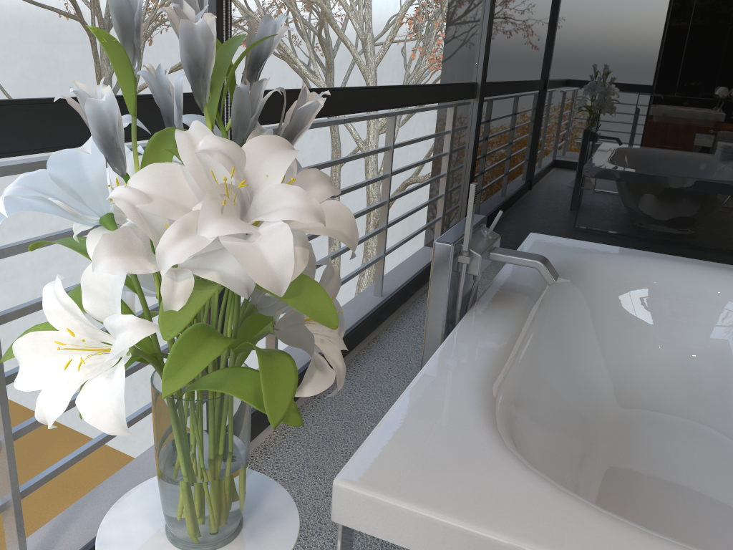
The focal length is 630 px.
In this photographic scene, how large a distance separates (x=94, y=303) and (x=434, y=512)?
0.62 meters

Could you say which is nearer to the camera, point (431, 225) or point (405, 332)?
point (405, 332)

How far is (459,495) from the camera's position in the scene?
1064mm

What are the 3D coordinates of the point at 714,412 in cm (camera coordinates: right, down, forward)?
(125, 52, 228)

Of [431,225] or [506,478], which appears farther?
[431,225]

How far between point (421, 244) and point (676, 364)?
228 centimetres

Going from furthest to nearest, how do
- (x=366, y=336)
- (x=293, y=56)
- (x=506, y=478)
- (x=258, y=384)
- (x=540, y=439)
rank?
(x=293, y=56)
(x=366, y=336)
(x=540, y=439)
(x=506, y=478)
(x=258, y=384)

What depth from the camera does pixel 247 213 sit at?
2.49ft

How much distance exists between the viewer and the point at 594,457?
199 centimetres

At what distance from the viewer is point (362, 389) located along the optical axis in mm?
2389

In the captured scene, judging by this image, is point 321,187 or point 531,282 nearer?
point 321,187

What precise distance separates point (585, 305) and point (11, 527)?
3.40m

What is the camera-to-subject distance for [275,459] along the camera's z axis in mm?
1948

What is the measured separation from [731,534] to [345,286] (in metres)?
2.02

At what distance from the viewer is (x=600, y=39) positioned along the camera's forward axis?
3.53 metres

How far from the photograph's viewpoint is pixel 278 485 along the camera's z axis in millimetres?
1095

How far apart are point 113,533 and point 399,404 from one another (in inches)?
23.4

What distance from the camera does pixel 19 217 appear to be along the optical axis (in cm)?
225

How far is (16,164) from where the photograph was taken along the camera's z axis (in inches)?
150

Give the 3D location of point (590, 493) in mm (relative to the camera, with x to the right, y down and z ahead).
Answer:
(644, 645, 1826)

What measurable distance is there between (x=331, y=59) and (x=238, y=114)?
1630 centimetres

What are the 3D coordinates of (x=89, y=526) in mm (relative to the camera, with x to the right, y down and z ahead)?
(-1507, 1401, 3457)

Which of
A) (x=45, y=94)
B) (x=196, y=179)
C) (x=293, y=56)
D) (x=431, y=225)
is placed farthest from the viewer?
(x=293, y=56)
